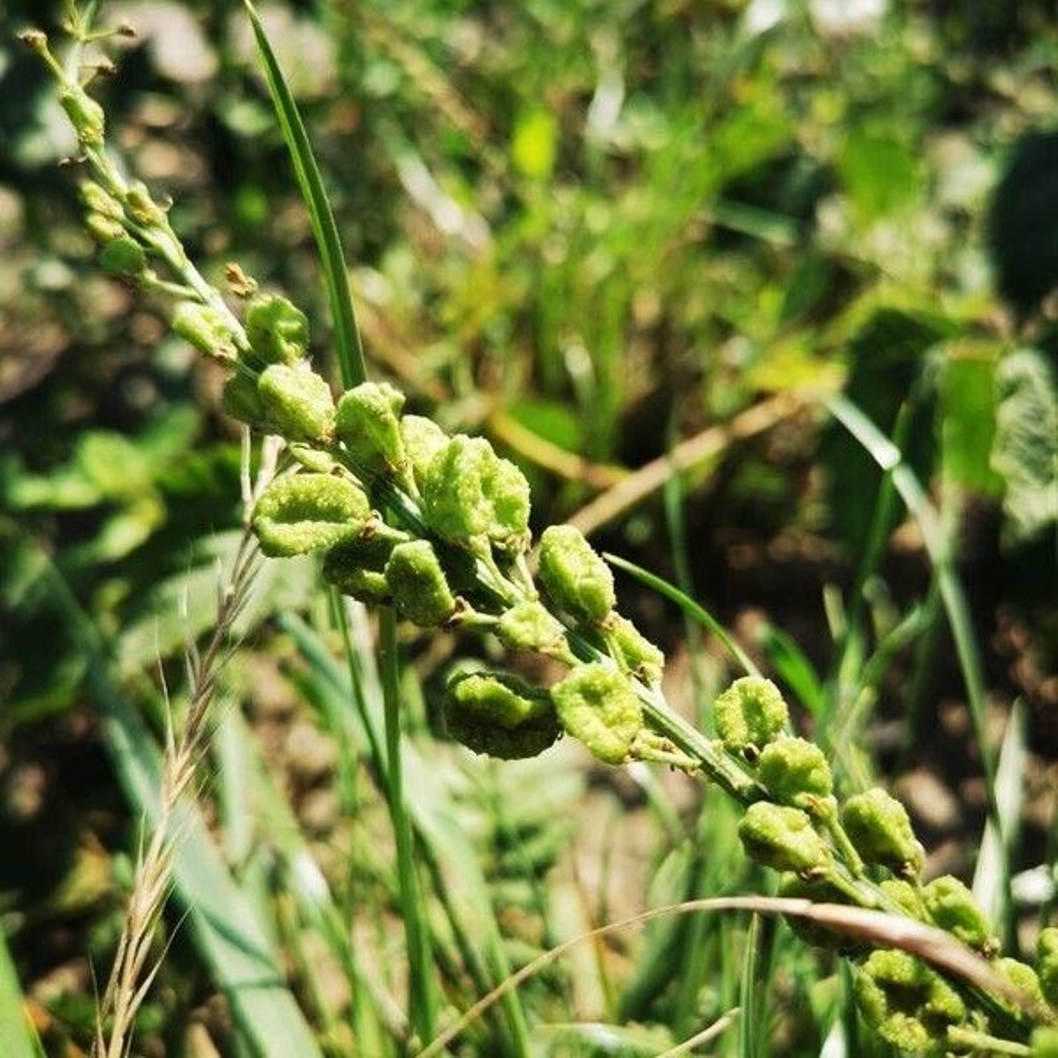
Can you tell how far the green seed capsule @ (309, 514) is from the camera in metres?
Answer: 0.102 m
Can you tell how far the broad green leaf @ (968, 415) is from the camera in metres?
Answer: 0.179 m
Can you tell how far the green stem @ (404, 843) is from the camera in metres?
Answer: 0.124 m
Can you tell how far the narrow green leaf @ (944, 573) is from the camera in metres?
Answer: 0.147 m
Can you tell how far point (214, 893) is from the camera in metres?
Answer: 0.135 m
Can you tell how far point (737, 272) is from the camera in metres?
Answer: 0.237 m
